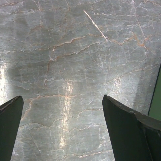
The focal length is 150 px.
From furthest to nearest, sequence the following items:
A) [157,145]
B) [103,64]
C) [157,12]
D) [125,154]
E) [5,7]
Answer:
[157,12] → [103,64] → [5,7] → [125,154] → [157,145]

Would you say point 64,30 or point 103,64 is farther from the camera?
point 103,64

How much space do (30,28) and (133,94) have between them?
235 mm

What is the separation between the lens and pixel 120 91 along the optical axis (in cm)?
29.7

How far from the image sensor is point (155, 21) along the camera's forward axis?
308 millimetres

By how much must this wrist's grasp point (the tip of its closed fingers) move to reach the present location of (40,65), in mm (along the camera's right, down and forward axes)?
(-47, -43, 86)

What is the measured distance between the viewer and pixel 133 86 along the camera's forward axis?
1.007 ft

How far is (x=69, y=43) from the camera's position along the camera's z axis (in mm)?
248

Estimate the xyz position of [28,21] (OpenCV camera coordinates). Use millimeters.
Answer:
(-82, -93, 219)

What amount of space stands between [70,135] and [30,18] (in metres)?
0.214

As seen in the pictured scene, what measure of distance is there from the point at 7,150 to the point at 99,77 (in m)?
0.204

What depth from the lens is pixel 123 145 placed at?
0.103 metres

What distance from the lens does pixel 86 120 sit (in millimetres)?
277

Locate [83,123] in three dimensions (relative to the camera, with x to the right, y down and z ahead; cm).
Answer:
(0.6, 8.2, 27.6)

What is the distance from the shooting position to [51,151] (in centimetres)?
25.8

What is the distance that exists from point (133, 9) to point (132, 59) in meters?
0.095

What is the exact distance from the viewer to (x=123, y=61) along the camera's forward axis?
0.291 metres

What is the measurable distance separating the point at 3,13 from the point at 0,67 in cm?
8.1

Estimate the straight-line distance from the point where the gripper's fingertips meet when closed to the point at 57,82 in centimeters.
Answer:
10.3

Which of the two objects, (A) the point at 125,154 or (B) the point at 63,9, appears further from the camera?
(B) the point at 63,9

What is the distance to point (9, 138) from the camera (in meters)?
0.105

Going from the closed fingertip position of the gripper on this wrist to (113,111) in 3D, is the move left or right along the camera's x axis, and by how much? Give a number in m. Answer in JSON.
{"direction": "right", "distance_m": 0.045}

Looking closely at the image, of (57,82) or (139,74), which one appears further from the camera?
(139,74)

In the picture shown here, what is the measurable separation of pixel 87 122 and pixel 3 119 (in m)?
0.202

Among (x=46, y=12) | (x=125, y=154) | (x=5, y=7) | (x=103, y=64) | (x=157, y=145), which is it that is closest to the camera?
(x=157, y=145)

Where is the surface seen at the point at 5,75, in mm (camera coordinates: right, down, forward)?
(-118, -8, 216)

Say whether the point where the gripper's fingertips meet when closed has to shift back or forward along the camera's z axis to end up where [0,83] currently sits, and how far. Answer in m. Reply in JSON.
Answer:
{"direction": "forward", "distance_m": 0.066}
